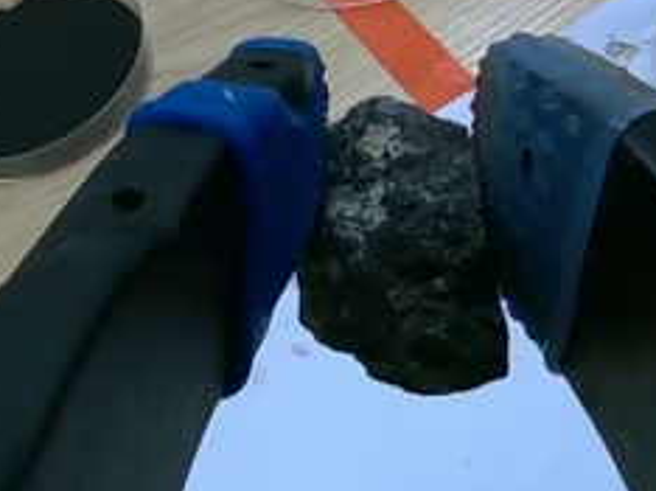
**Question:** The dark rough mineral located at (393, 273) is how far from the camera? (Unit: cm)
**Answer:** Approximately 14.2 centimetres.

**Question:** Give me the width of the dark rough mineral located at (393, 273), please. (Unit: cm)
**Answer:** Approximately 2.3 centimetres.

**Question:** Next: overall length of the dark rough mineral located at (393, 273). (Unit: cm)
**Answer:** Approximately 3.9 centimetres.

